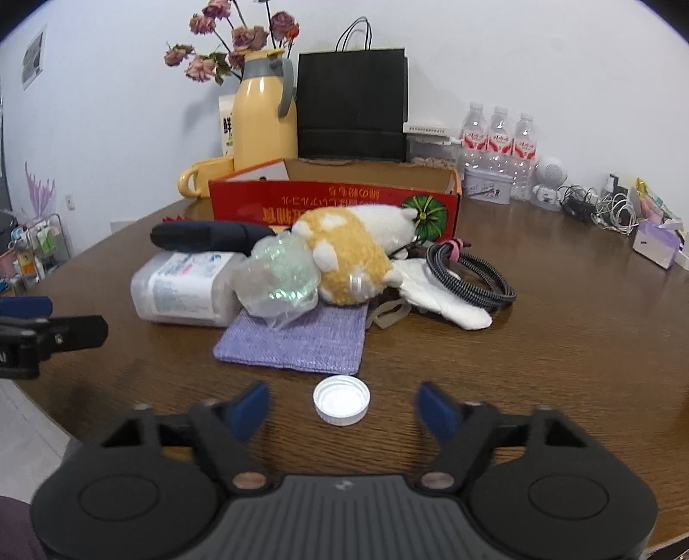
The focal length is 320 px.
If the robot finishes with the white bottle cap at pixel (x=342, y=399) and moves on to the dark pouch, is its sideways motion in the image to the right or left?
A: right
B: left
B
If a text caption were centered exactly between the white bottle cap at pixel (x=342, y=399) and the dark pouch, on which side of the caption would the white bottle cap at pixel (x=342, y=399) be: left or right?
A: right
B: left
A
